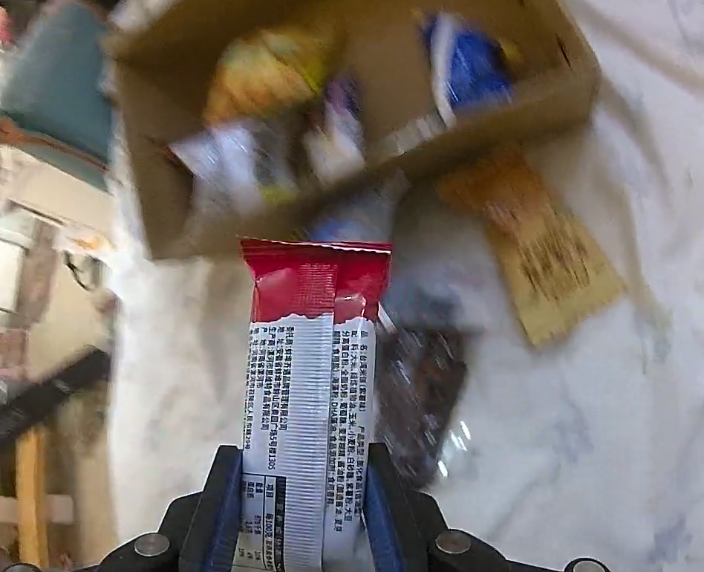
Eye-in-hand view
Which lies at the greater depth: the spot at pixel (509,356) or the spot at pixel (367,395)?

The spot at pixel (509,356).

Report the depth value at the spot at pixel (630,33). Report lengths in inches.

Roughly 8.9 inches.

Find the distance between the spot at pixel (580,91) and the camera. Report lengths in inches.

Roughly 7.7 inches.

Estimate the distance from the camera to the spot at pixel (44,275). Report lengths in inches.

Roughly 80.2 inches.

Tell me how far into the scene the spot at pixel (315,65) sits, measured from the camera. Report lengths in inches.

Roughly 11.8 inches.

